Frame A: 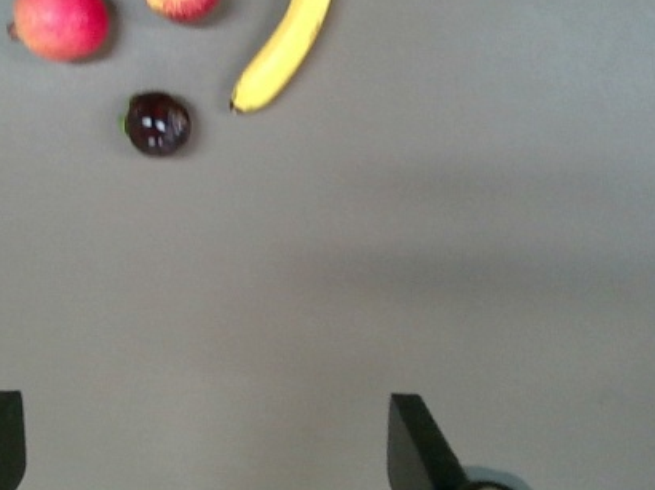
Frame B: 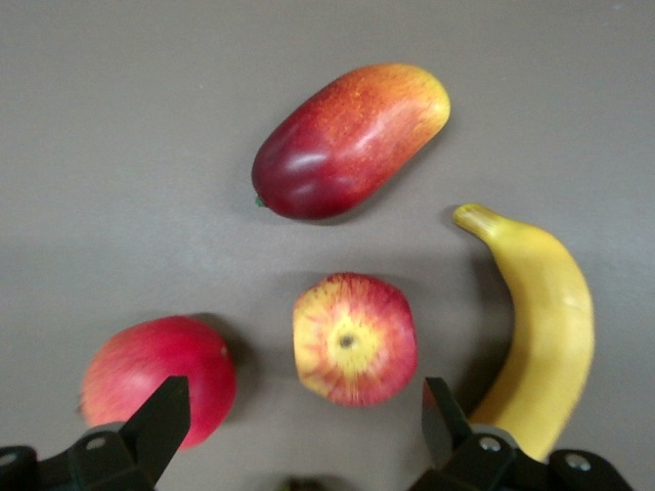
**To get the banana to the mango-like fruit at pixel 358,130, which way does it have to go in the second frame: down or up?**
up

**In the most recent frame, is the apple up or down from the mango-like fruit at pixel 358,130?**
down

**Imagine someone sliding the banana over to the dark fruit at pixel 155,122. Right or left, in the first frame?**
left

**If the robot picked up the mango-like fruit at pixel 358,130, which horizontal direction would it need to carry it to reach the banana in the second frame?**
right

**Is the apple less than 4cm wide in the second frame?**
no

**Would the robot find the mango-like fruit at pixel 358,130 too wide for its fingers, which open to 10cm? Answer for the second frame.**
no

